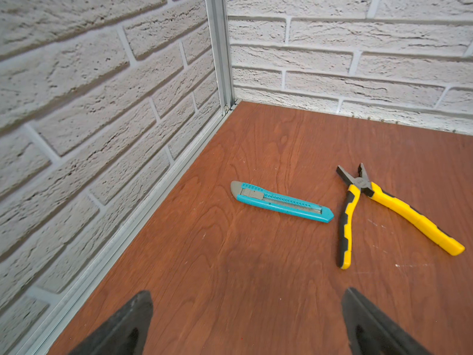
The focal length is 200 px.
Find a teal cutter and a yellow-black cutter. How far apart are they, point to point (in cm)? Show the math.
Teal cutter: at (250, 194), depth ~ 30.7 cm
Yellow-black cutter: at (360, 185), depth ~ 30.5 cm
Offset in the image plane ~ 17.0 cm
Depth offset = 30.7 - 30.5 = 0.2 cm
Total distance = sqrt(offset in the image plane**2 + depth offset**2) = sqrt(17.0**2 + 0.2**2) = 17.0 cm
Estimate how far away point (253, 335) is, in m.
0.208
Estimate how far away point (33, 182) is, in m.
0.215
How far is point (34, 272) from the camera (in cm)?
23.7
